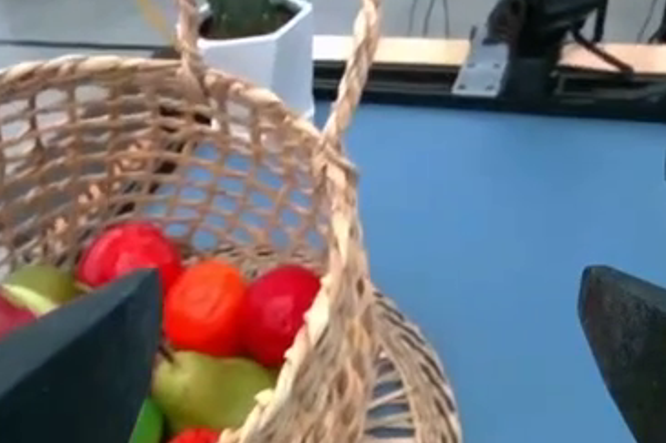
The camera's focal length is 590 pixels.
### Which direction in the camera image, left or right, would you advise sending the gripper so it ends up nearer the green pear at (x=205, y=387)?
left

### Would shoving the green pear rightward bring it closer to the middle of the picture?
yes

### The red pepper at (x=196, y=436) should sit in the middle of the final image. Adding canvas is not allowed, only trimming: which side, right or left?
right

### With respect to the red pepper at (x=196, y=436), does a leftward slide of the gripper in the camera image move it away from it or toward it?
toward it

